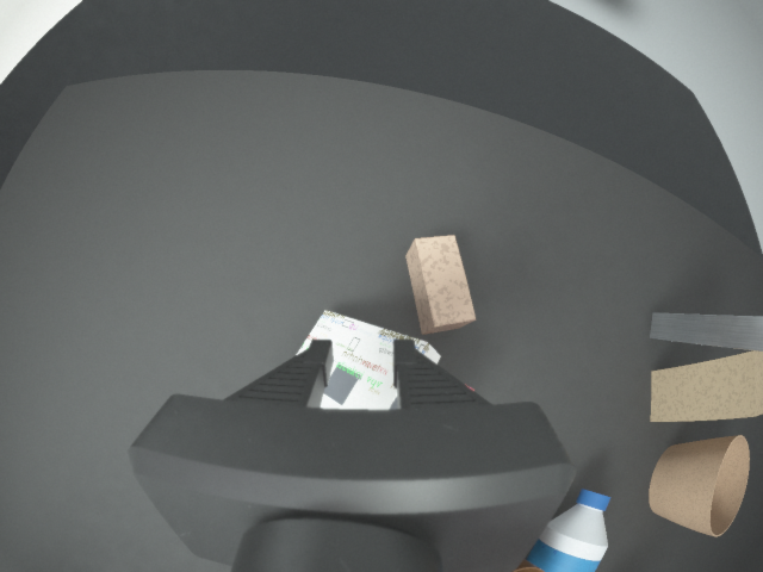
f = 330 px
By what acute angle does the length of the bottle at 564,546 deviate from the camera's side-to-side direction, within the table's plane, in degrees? roughly 62°
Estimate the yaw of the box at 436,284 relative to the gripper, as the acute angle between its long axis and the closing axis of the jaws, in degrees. roughly 80°
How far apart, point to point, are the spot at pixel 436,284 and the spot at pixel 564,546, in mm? roughly 239mm
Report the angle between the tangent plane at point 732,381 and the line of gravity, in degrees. roughly 0°
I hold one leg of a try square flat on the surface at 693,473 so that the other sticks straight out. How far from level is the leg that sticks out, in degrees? roughly 6°
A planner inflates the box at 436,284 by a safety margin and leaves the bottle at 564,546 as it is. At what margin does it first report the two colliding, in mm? roughly 185mm
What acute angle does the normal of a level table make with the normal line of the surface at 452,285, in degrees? roughly 0°
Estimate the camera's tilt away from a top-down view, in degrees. roughly 19°
